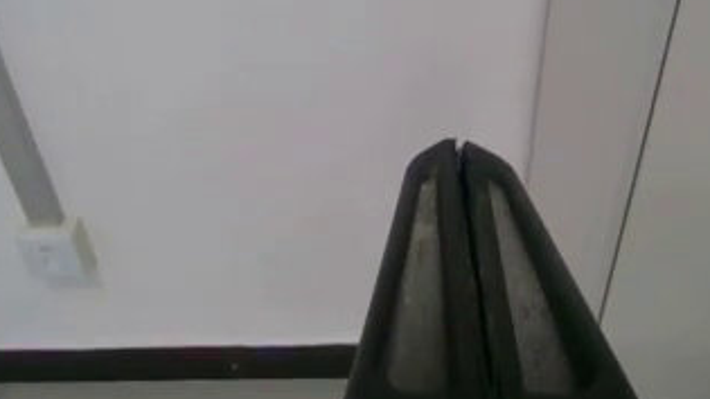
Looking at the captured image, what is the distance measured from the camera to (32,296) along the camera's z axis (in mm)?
1029

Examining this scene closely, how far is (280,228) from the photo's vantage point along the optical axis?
0.95m

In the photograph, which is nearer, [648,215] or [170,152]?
[648,215]

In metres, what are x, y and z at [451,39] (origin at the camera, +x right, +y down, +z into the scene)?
(0.104, -0.175, 0.788)

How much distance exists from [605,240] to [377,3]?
35.4 cm

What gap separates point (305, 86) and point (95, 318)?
0.49 m

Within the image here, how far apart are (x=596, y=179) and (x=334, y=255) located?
45.2 centimetres

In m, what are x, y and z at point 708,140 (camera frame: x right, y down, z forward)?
(0.249, -0.041, 0.499)

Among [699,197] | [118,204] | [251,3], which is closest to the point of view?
[699,197]

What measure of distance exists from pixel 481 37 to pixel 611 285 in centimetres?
32.3

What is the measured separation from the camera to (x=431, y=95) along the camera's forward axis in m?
0.83

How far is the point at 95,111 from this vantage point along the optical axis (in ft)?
2.79

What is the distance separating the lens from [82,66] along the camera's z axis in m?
0.81

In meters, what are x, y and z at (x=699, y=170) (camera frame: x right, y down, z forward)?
(0.251, -0.021, 0.517)

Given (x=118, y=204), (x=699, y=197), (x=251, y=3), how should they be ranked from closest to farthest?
(x=699, y=197)
(x=251, y=3)
(x=118, y=204)

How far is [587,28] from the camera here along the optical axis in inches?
24.51

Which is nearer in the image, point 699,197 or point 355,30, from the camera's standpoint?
point 699,197

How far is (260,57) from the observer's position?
2.646ft

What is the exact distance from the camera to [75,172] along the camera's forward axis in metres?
0.90

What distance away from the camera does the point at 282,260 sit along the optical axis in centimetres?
98.6

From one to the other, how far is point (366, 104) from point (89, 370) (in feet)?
2.02

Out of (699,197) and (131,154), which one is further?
(131,154)

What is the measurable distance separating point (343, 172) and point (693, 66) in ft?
1.64
